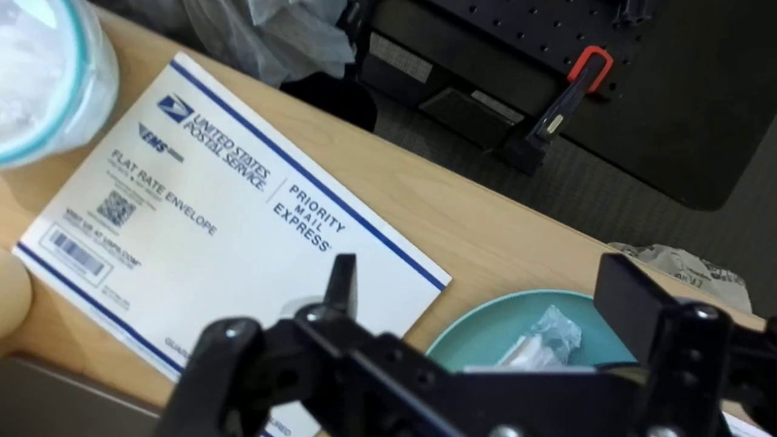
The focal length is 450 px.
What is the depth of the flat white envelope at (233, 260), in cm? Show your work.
True span ≈ 23.4 cm
Endpoints: (148, 362), (316, 163)
Span in the image = √((316 − 148)² + (362 − 163)²) = 260 px
Depth = focal length × true span / span in the image = 450 × 23.4 / 260 = 40.5 cm
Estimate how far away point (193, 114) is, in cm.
38.7
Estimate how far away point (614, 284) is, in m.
0.148
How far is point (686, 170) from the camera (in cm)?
44.5
